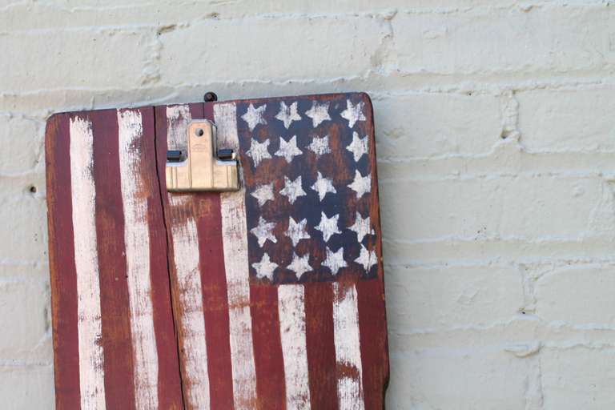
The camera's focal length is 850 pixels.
camera range to the metal clip	0.733 m
the white painted brick @ (x=271, y=49) z distance from camera	0.783 m
depth at the surface at (x=510, y=267)	0.761 m
dist the white painted brick @ (x=271, y=49) to the metal clip @ (x=202, y=162)	0.132 m
